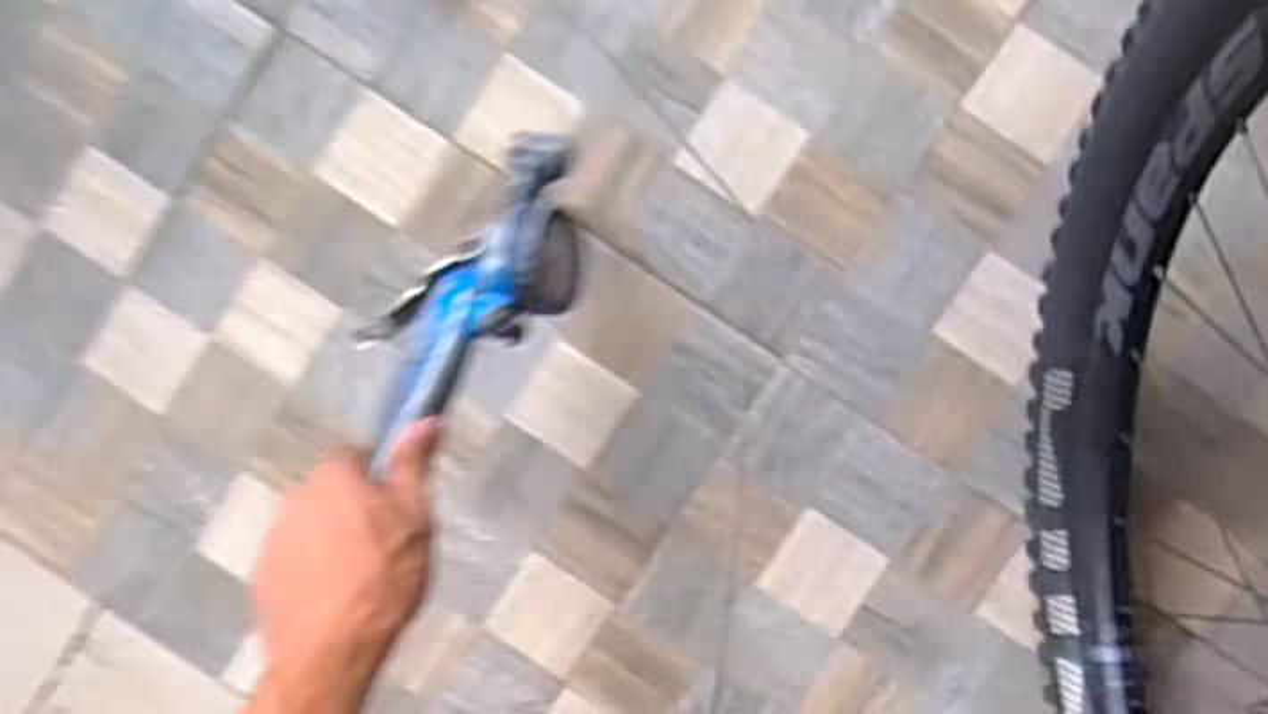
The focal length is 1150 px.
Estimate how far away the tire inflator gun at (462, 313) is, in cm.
64.9
